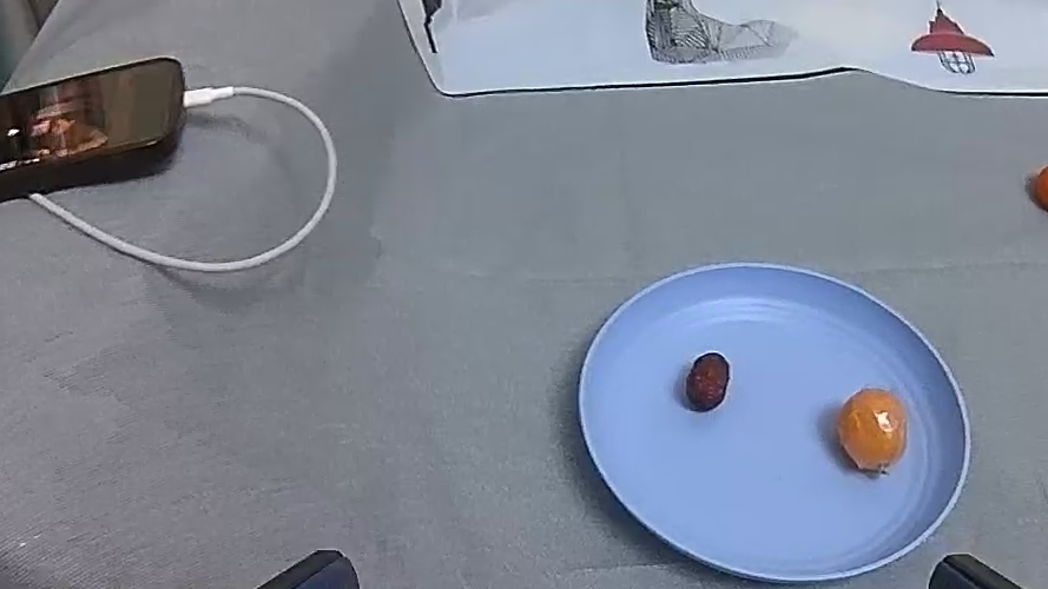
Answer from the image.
To reach where the dark red fruit at 706,379 sits, must the phone move closer to the camera or farther from the camera? Answer: Farther.
Given that the phone won't move, must the dark red fruit at 706,379 go left or right to reach it? Answer: Left.
From the phone, which vertical direction in the image leads to the blue plate at 677,318? Say up or down. Answer: Down.
Answer up or down. In the frame, which way is the phone from the dark red fruit at 706,379? Answer: Up.
